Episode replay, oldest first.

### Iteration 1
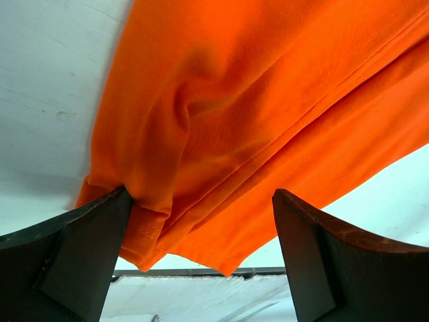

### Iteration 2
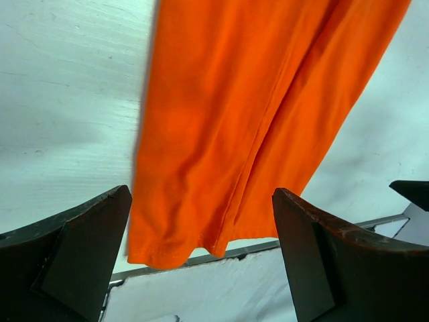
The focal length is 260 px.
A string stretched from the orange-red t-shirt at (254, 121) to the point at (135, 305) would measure 248 millimeters.
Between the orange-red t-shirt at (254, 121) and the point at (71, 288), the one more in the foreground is the point at (71, 288).
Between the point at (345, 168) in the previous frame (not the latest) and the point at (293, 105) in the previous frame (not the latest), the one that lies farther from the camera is the point at (345, 168) in the previous frame (not the latest).
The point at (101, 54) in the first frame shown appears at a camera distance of 96 millimeters.
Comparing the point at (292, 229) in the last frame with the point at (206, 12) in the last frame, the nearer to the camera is the point at (292, 229) in the last frame.
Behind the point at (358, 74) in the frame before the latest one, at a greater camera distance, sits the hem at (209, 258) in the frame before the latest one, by 80 millimeters.
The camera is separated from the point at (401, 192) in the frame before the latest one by 290 millimeters.
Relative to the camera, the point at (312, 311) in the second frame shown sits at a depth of 93 millimeters.
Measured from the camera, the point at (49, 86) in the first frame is 98 millimeters away.
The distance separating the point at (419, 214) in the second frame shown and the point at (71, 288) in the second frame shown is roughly 848 millimeters.
